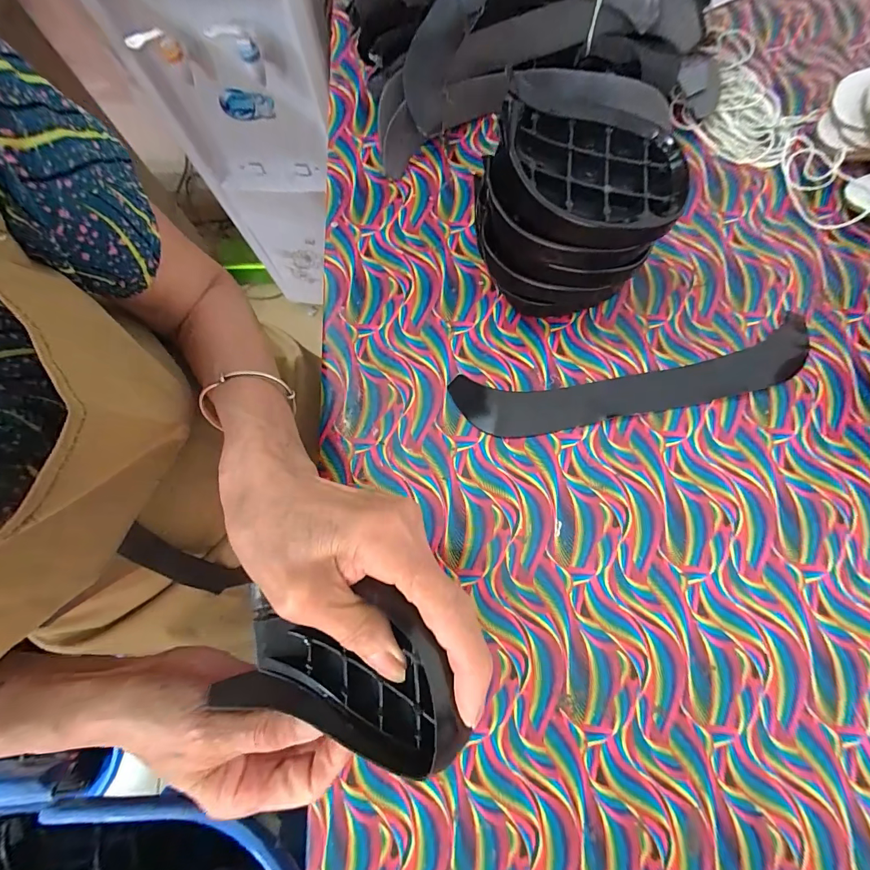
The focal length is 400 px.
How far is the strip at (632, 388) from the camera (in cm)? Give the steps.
Opposite edges: (460, 411), (810, 348)
True size ≈ 28.5 cm
Size in pixels = √((810 - 460)² + (411 - 348)²) = 356 px
Distance from the camera = focal length · true size / size in pixels = 400 · 28.5 / 356 = 32.0 cm
